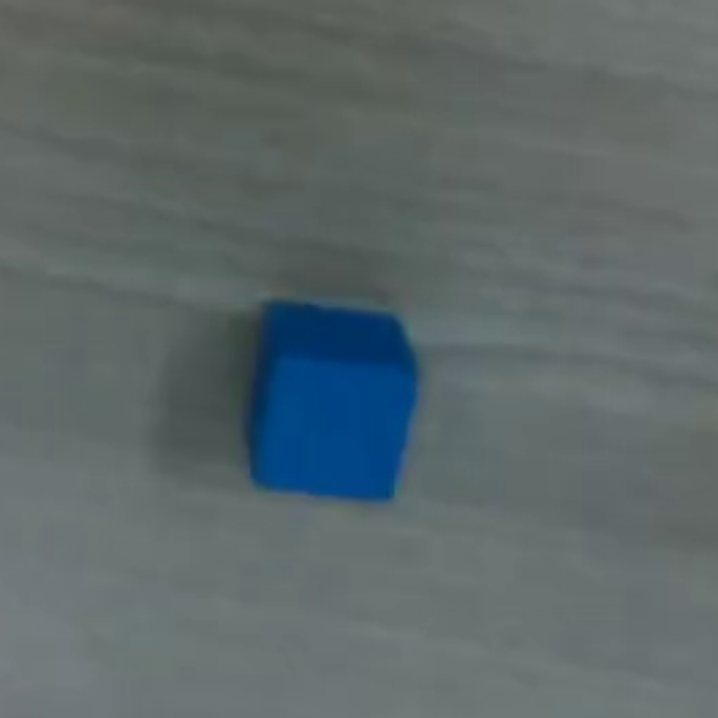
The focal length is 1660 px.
The blue cube is approximately 3cm in width.
